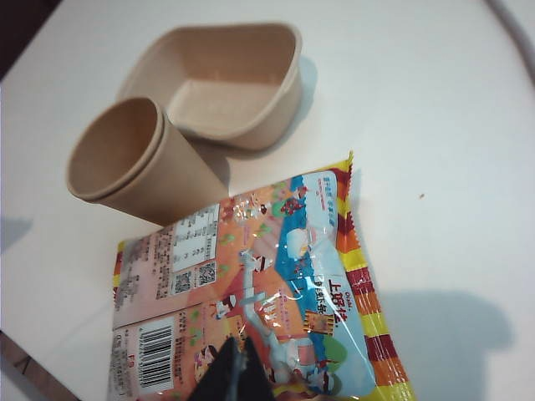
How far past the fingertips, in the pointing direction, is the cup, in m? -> roughly 0.149 meters
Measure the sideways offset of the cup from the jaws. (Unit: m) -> 0.062 meters left
